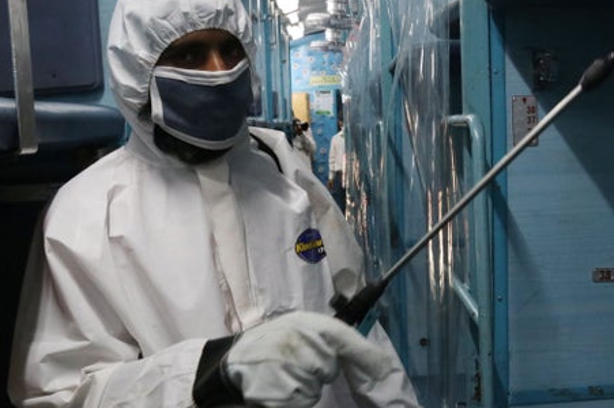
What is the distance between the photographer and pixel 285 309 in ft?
4.85

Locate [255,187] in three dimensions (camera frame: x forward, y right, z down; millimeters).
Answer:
(1560, -111, -37)

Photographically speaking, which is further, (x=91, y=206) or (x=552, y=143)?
(x=552, y=143)

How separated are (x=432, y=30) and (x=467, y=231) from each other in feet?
2.09

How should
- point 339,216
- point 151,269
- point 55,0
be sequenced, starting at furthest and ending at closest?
1. point 55,0
2. point 339,216
3. point 151,269

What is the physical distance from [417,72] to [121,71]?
3.75 ft

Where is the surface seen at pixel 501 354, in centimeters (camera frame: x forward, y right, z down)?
(188, 52, 40)

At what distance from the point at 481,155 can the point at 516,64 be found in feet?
0.88

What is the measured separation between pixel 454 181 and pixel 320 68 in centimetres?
1283

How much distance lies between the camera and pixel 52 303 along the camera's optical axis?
1.34 metres

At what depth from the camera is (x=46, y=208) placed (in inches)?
57.6

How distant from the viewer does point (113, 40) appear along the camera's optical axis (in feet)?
4.86

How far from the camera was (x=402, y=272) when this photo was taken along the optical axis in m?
3.47

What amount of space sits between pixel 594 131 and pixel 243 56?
94cm

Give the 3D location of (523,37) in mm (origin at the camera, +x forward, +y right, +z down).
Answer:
(1804, 554, -427)

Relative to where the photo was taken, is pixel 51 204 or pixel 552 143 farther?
pixel 552 143

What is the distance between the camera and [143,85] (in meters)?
1.44

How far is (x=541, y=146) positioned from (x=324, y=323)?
0.89 m

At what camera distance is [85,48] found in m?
2.19

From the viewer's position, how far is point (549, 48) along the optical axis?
180 cm

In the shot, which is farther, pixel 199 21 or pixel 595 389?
pixel 595 389

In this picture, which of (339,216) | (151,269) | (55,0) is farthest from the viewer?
(55,0)

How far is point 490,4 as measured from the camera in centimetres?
180
